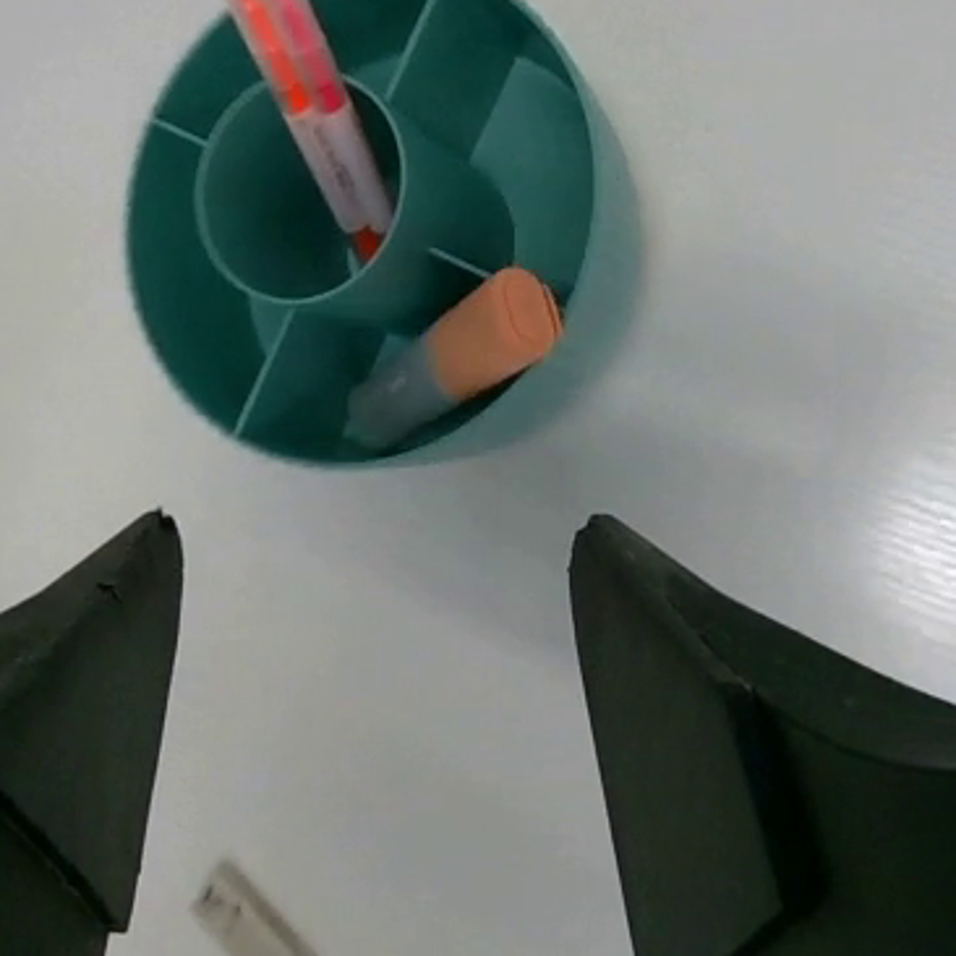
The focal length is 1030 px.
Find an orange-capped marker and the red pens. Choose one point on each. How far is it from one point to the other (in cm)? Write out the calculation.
Orange-capped marker: at (489, 330), depth ≈ 25.1 cm
Red pens: at (293, 77), depth ≈ 25.7 cm
Difference across the image ≈ 8.0 cm
Depth difference = 25.7 − 25.1 = 0.6 cm
Total distance = √(difference across the image² + depth difference²) = √(8.0² + 0.6²) = 8.0 cm
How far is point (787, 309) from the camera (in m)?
0.332
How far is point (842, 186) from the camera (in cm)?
32.8
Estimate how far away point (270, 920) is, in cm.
38.5
